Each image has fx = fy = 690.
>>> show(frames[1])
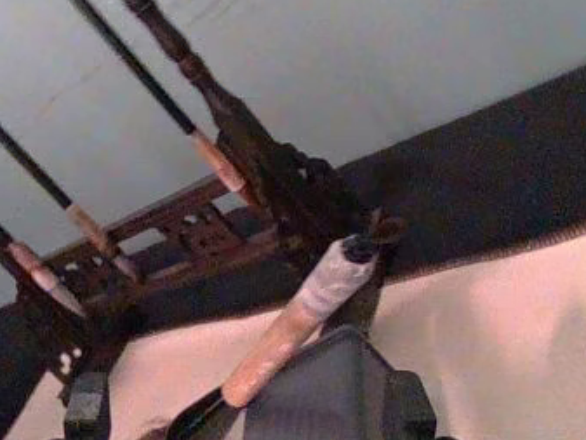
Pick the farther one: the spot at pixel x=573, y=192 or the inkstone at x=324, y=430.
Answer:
Looks like the spot at pixel x=573, y=192.
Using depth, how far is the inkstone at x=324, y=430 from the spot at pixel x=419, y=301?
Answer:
~118 mm
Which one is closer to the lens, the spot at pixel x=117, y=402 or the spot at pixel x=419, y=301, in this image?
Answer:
The spot at pixel x=419, y=301 is nearer the lens.
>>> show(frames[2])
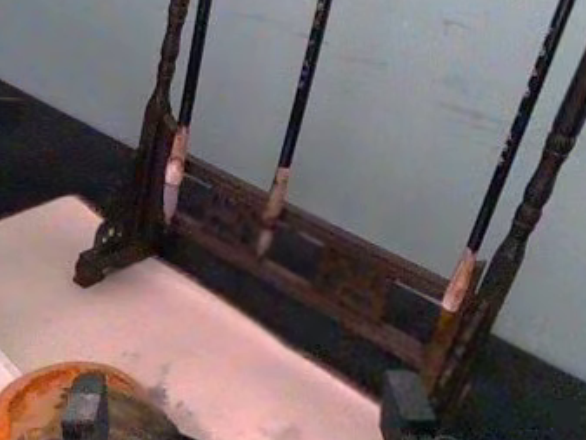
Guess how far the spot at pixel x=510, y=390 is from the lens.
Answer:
About 507 mm from the camera.
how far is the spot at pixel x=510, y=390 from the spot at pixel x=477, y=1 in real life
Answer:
roughly 279 mm
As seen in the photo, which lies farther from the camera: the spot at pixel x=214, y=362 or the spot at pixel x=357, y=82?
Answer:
The spot at pixel x=357, y=82 sits farther back.
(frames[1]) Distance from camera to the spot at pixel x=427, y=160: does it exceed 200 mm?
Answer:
Yes.
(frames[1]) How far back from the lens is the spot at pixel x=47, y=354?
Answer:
Looks like 502 mm.
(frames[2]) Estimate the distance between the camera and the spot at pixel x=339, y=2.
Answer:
It's 563 mm away.
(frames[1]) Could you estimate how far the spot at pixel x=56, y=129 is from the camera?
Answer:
It's about 636 mm away.
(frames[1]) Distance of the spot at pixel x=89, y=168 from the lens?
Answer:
It's 660 mm away.
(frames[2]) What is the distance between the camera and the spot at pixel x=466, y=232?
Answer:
That's 564 mm.
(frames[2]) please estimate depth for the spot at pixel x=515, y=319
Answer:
Depth: 563 mm.
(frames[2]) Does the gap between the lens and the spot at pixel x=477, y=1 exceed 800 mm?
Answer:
No.
